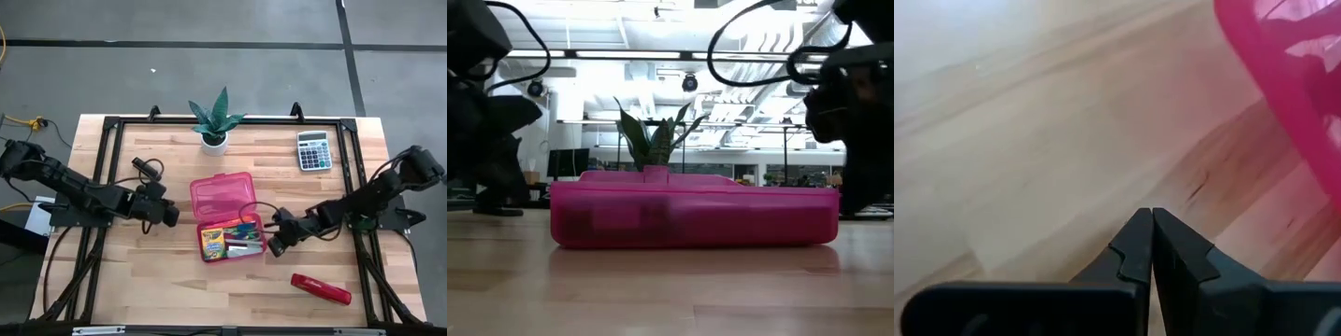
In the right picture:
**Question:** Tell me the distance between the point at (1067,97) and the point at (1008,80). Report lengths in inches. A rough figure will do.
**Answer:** Looks like 1 in.

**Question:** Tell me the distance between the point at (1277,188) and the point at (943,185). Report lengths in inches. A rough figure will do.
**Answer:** Looks like 7 in.

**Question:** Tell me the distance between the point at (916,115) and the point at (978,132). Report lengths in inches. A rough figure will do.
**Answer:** Looks like 1 in.

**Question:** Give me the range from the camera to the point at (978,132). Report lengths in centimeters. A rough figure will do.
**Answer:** About 13 cm from the camera.

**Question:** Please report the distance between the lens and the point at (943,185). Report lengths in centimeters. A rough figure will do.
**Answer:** It's about 12 cm away.

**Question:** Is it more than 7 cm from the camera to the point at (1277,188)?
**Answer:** yes

